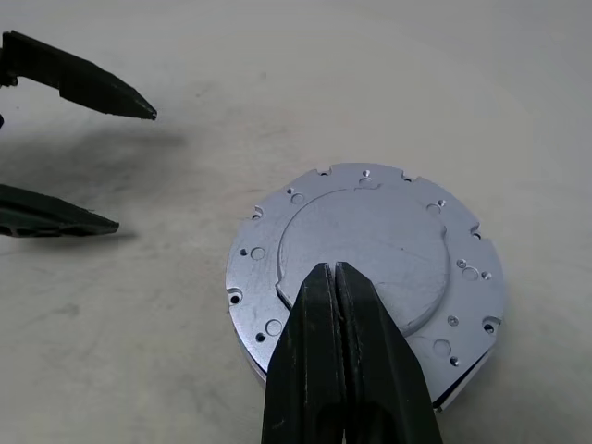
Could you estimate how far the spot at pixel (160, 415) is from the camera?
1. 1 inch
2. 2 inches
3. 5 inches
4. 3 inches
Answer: 3
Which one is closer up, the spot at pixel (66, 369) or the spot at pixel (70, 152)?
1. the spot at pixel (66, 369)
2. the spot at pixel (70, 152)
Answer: 1
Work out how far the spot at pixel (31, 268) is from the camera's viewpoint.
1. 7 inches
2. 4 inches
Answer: 1
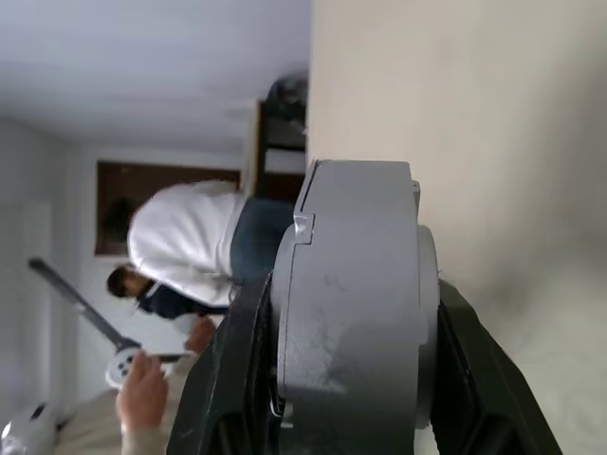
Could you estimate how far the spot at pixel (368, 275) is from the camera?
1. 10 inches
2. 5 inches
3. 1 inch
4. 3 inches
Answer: 4
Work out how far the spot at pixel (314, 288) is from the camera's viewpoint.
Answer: 3 inches
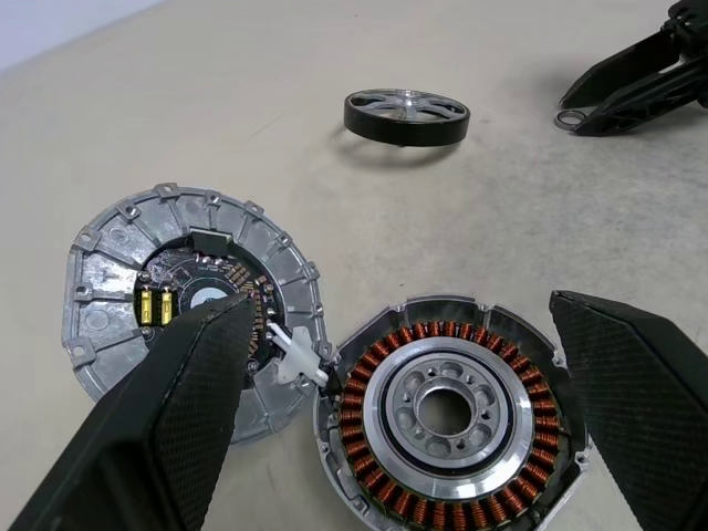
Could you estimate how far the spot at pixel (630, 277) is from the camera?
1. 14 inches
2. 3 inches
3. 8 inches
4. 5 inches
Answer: 3
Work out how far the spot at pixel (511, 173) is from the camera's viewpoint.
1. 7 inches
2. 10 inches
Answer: 2
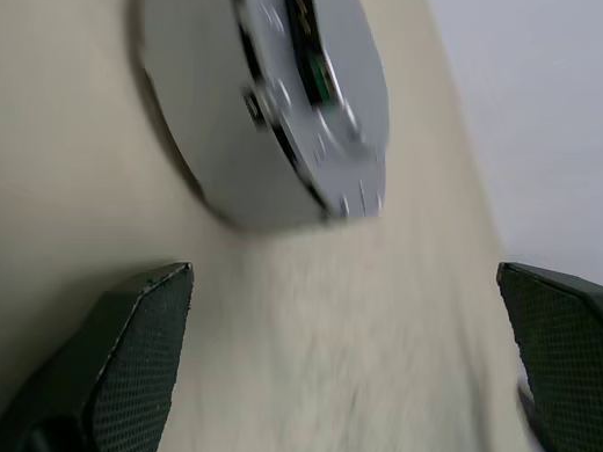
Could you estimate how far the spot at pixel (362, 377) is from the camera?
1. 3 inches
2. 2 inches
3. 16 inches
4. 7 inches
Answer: 4
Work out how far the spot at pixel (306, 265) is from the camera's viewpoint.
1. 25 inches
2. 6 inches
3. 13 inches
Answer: 2
